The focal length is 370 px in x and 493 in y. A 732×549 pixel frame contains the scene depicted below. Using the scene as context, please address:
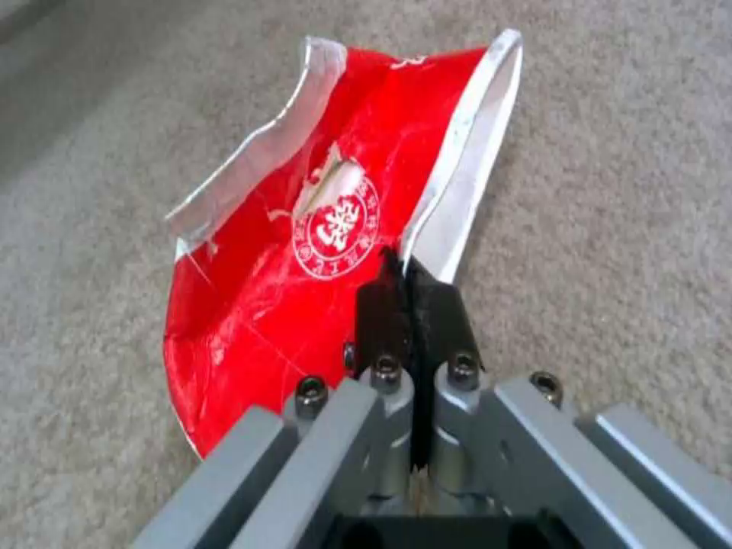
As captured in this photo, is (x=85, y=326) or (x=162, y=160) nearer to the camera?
(x=85, y=326)

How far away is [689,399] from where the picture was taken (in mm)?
119

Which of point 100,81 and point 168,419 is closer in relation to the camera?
point 168,419

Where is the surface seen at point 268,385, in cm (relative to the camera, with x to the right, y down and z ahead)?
(-3.6, 3.0, 13.6)

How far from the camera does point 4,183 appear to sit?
232mm

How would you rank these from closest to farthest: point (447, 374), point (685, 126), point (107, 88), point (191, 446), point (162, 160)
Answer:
point (447, 374)
point (191, 446)
point (685, 126)
point (162, 160)
point (107, 88)

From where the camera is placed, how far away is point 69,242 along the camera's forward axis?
7.85 inches

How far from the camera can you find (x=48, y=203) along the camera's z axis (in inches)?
8.53

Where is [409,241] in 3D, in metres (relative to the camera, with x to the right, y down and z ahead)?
(0.015, -0.009, 0.134)

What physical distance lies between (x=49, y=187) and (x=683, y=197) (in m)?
0.332

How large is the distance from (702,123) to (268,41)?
0.823ft

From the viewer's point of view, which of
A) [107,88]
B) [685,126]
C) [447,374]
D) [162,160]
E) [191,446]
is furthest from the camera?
[107,88]

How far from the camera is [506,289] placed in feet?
0.482

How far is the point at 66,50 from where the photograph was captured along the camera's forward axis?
302 millimetres

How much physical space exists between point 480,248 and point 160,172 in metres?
0.180

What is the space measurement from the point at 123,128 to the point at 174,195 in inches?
2.94

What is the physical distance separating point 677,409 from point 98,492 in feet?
0.660

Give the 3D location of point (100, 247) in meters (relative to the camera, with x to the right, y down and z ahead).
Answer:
(-0.140, -0.011, 0.194)

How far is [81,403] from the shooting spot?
0.504 feet

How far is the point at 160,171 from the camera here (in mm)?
214

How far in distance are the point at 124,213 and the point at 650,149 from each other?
0.264 m

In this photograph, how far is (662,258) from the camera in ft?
0.468

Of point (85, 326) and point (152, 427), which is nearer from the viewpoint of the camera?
point (152, 427)
